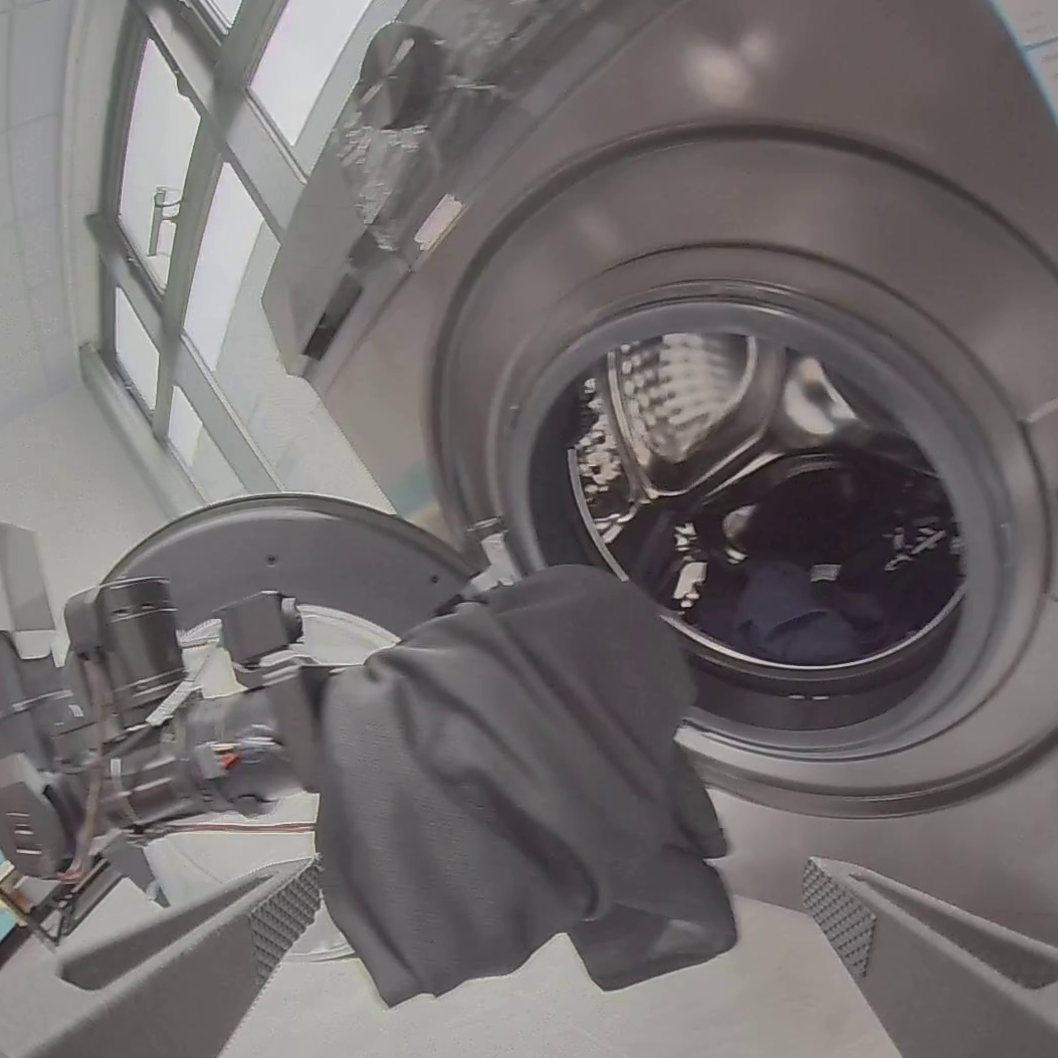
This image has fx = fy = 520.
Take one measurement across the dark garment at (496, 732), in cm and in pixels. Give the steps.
Real size ≈ 13.9 cm
Opposite edges: (469, 602), (541, 945)
Size in pixels = √((541 − 469)² + (945 − 602)²) = 350 px
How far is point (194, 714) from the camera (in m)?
0.21
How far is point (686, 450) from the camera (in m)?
0.60
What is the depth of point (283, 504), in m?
0.39
